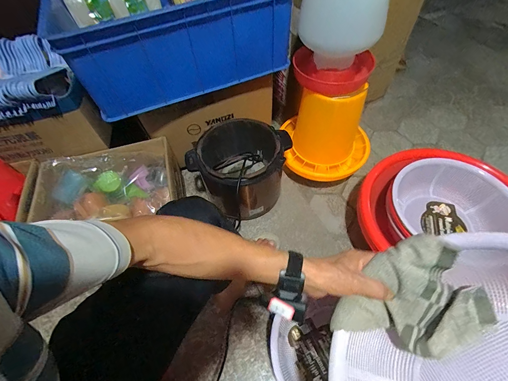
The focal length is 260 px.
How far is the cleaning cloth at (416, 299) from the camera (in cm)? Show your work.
Opposite edges: (330, 320), (496, 319)
Real span: about 24.4 cm
Span in the image = sqrt((496 - 330)^2 + (320 - 319)^2) = 166 px
Depth = focal length * real span / span in the image = 260 * 24.4 / 166 = 38.2 cm
